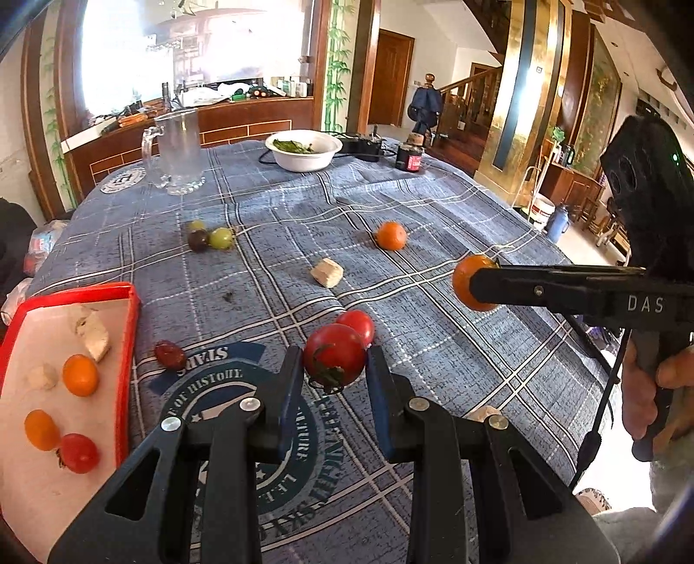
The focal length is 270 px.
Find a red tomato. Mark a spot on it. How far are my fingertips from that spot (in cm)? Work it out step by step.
Where the fingertips would meet: at (333, 354), depth ≈ 13.1 cm
Red tomato: at (334, 355), depth ≈ 10.9 cm
Ahead = object depth − fingertip depth = 10.9 − 13.1 = -2.2 cm
Right of the fingertips ≈ 0.1 cm
Down from the fingertips ≈ -0.5 cm
Straight-line distance = √(ahead² + right² + down²) = √((-2.2)² + 0.1² + (-0.5)²) = 2.3 cm
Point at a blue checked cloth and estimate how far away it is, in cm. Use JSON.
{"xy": [433, 339], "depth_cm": 23.2}
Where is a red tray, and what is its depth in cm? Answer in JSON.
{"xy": [129, 329], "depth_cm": 17.5}
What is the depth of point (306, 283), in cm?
26.6
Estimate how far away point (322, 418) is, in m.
0.174
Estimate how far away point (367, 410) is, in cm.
17.6
